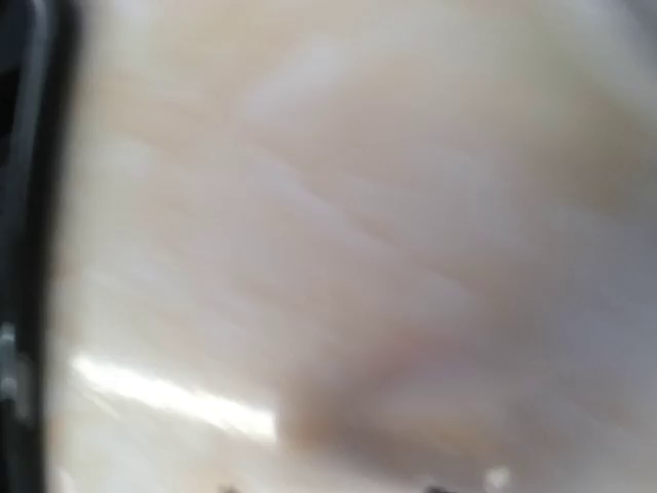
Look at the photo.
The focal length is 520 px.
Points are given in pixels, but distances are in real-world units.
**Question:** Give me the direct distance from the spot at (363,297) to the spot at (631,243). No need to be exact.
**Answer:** 58 mm

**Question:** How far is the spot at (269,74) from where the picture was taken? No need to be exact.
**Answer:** 106 mm

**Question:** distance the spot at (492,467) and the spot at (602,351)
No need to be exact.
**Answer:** 36 mm

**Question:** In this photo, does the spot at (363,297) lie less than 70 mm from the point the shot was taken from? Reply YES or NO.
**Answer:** NO

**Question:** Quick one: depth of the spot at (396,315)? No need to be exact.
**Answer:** 110 mm

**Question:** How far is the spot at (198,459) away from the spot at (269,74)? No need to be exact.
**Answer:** 91 mm

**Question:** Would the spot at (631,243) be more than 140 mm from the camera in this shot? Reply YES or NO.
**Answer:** NO

